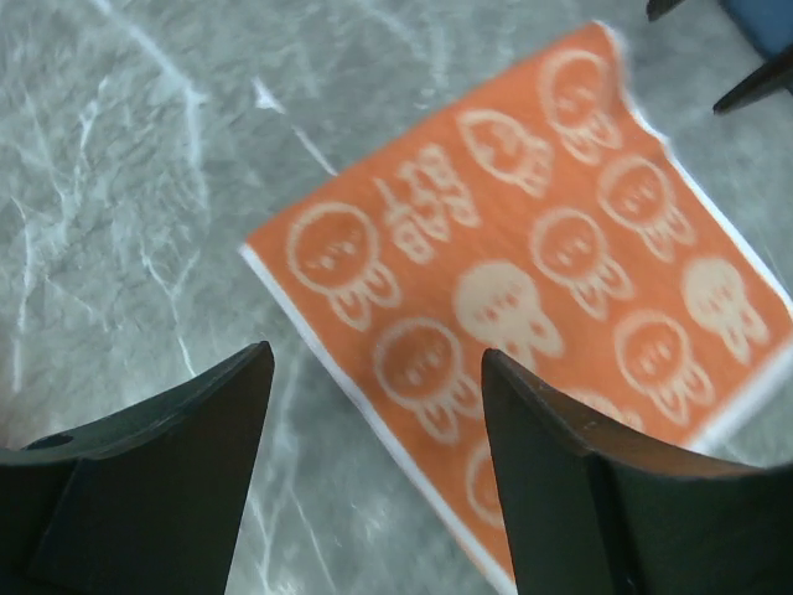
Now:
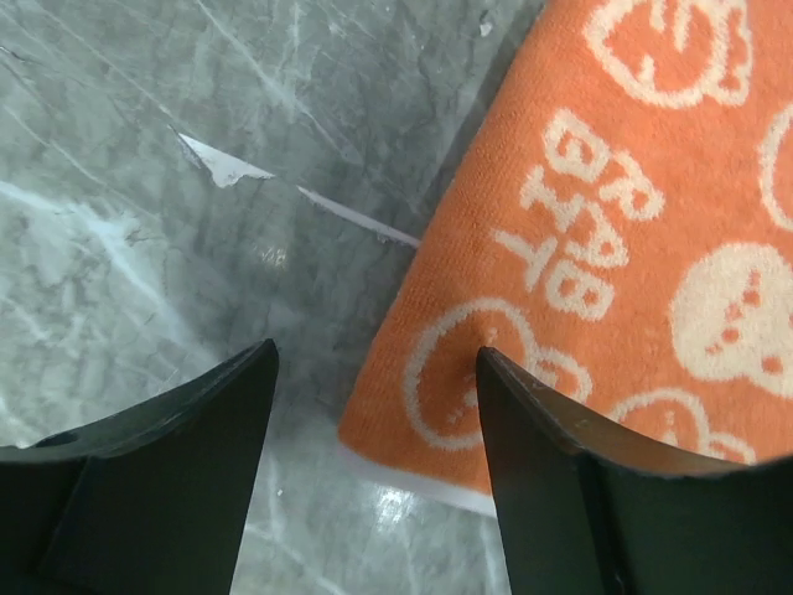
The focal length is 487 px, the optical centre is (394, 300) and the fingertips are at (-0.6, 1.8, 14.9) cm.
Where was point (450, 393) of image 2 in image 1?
[317, 248]
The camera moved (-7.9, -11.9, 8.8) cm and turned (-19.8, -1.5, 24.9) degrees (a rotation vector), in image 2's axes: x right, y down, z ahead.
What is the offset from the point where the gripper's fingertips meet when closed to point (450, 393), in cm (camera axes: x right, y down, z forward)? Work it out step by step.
Same point in image 1: (317, 248)
Lens distortion: small
Without the rotation = (317, 248) rotated by (19.8, 1.5, -24.9) degrees = (269, 110)
Parallax in y = 110 - 393 = -283 px
Pixels from centre = 110 - 300 = -190 px
Depth = (focal length × move down - pixels from centre × move ahead) / parallax = (487 × (-11.9) - (-190) × 8.8) / (-283) = (-5795.3 - (-1672)) / (-283) = -4123.3 / (-283) = 14.6 cm
Right of the camera = (x - centre x) × depth / focal length = (450 - 394) × 14.6 / 487 = 1.7 cm
Down from the camera = (y - centre y) × depth / focal length = (393 - 300) × 14.6 / 487 = 2.8 cm
Offset = (right, down, depth) - fingertips = (1.7, 2.8, 14.6) - (-0.6, 1.8, 14.9) = (2.3, 1.0, -0.3) cm
Is that point where the fingertips would close? maybe
